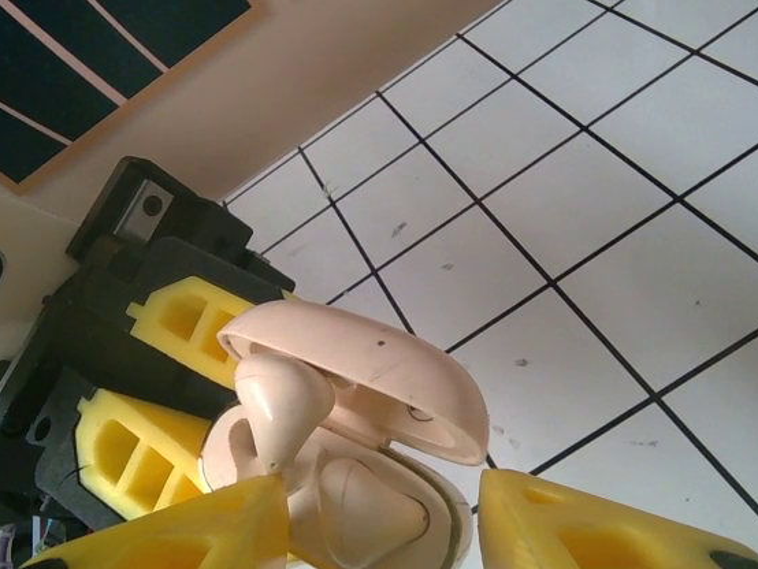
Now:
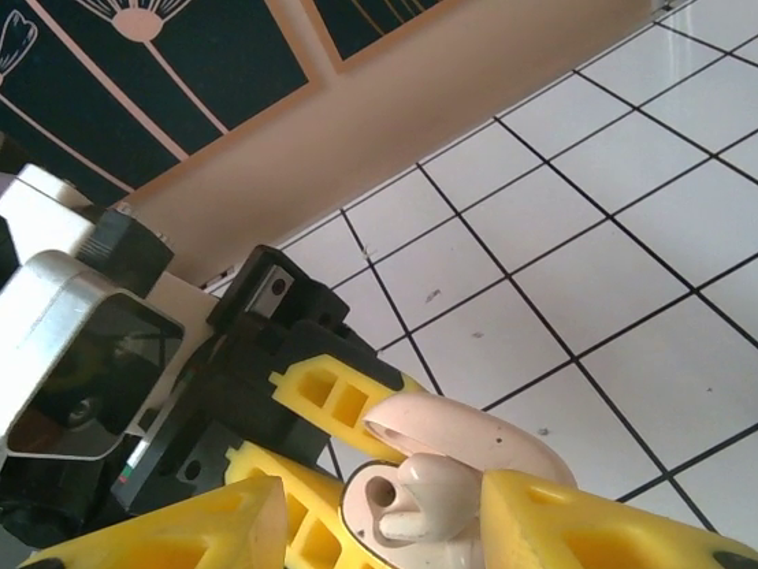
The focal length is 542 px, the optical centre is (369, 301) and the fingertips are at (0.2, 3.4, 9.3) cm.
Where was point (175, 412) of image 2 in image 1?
[23, 361]
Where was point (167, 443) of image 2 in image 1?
[11, 399]
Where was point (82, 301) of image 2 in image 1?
out of view
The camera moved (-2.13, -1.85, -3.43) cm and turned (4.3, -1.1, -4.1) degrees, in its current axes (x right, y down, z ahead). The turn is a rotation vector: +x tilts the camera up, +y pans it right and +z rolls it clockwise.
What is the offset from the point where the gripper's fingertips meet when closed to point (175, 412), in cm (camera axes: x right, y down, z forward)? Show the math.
Match in image 1: (23, 361)
Lens distortion: small
With the camera's turn undone = (23, 361) rotated by (-4.3, 1.1, 4.1) degrees = (29, 377)
Disparity in x = 29 - 175 = -146 px
Pixels from centre = 29 - 369 = -340 px
Depth = (focal length * move right - pixels from centre * move ahead) / disparity = (542 * (-2.13) - (-340) * (-3.43)) / (-146) = (-1154.46 - 1166.2) / (-146) = -2320.66 / (-146) = 15.9 cm
Right of the camera = (x - centre x) * depth / focal length = (175 - 369) * 15.9 / 542 = -5.7 cm
Down from the camera = (y - centre y) * depth / focal length = (412 - 301) * 15.9 / 542 = 3.3 cm
Offset = (right, down, depth) - fingertips = (-5.7, 3.3, 15.9) - (0.2, 3.4, 9.3) = (-5.9, -0.1, 6.6) cm
Is that point where the fingertips would close? no
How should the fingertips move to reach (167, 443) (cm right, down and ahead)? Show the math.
Match in image 1: (11, 399)
Lens distortion: small
With the camera's turn undone = (11, 399) rotated by (-4.3, 1.1, 4.1) degrees = (13, 414)
Disparity in x = 13 - 167 = -154 px
Pixels from centre = 13 - 369 = -356 px
Depth = (focal length * move right - pixels from centre * move ahead) / disparity = (542 * (-2.13) - (-356) * (-3.43)) / (-154) = (-1154.46 - 1221.08) / (-154) = -2375.54 / (-154) = 15.4 cm
Right of the camera = (x - centre x) * depth / focal length = (167 - 369) * 15.4 / 542 = -5.7 cm
Down from the camera = (y - centre y) * depth / focal length = (443 - 301) * 15.4 / 542 = 4.0 cm
Offset = (right, down, depth) - fingertips = (-5.7, 4.0, 15.4) - (0.2, 3.4, 9.3) = (-5.9, 0.6, 6.1) cm
Is that point where the fingertips would close? no
